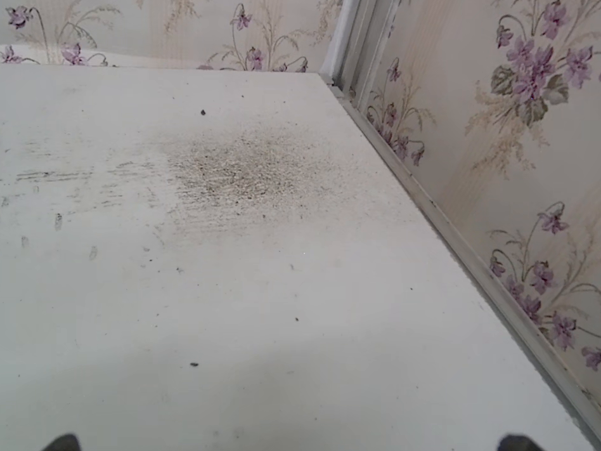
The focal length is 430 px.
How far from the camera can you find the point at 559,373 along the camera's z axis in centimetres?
28.5

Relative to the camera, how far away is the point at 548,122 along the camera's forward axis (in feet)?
1.058

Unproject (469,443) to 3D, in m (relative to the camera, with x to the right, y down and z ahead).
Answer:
(0.086, 0.103, 0.224)

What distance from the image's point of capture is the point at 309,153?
37.1 centimetres

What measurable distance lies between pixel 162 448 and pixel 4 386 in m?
0.077

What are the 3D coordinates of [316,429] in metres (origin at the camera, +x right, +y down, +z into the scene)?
(0.007, 0.092, 0.210)

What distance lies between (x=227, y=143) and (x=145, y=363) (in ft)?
0.637

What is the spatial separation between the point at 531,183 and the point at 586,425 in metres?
0.163

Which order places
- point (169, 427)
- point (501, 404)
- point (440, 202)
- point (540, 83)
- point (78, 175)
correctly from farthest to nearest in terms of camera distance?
point (440, 202) > point (540, 83) > point (78, 175) > point (501, 404) > point (169, 427)

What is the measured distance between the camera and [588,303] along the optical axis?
1.020ft

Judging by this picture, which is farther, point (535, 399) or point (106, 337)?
point (535, 399)

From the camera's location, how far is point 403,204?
1.154ft

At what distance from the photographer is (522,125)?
1.117 ft

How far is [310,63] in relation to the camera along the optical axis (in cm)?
53.6

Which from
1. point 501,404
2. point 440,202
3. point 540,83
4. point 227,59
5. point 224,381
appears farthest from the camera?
point 227,59

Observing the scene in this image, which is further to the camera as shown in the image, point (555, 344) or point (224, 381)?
point (555, 344)

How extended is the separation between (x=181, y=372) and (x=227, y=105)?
0.827 feet

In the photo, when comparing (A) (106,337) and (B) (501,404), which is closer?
(A) (106,337)

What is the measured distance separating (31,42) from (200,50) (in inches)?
6.55

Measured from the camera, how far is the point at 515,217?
1.168ft

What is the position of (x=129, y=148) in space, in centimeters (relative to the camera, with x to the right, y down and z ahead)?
(-13.2, -5.6, 32.2)

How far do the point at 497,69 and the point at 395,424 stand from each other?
27.5 cm

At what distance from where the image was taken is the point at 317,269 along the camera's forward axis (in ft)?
0.923
